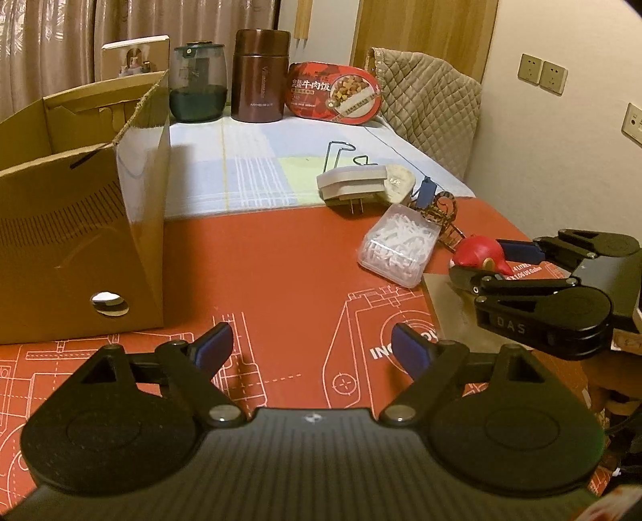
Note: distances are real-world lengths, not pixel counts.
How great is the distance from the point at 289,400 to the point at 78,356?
0.147 metres

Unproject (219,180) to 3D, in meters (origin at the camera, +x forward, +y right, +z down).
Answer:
(0.349, -0.115, -0.090)

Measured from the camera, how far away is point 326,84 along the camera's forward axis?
0.563 m

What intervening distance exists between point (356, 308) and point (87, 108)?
0.448 meters

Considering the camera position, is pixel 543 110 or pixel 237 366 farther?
pixel 543 110

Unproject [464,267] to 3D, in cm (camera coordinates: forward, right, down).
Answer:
(21.4, 11.9, 1.0)

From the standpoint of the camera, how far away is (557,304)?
0.120 meters

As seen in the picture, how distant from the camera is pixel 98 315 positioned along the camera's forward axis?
153 mm

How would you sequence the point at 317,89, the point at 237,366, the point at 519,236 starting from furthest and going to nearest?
the point at 317,89 > the point at 519,236 > the point at 237,366

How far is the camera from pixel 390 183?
13.29 inches

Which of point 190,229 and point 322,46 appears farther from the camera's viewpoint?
point 322,46

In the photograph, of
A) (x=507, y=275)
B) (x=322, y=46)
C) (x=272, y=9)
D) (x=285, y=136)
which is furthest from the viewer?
(x=272, y=9)

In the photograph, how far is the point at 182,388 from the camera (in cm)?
6.7

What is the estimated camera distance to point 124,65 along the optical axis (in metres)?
0.373

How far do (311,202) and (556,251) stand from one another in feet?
0.828

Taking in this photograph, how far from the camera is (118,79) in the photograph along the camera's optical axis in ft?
0.985

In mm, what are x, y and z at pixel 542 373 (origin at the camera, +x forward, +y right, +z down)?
(64, 68, 35)

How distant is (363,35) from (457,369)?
78.1 centimetres

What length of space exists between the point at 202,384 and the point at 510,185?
3.309 ft

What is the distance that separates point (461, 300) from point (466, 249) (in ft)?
0.139

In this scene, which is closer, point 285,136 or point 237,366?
point 237,366

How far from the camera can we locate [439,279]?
0.245m

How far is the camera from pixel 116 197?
116 mm
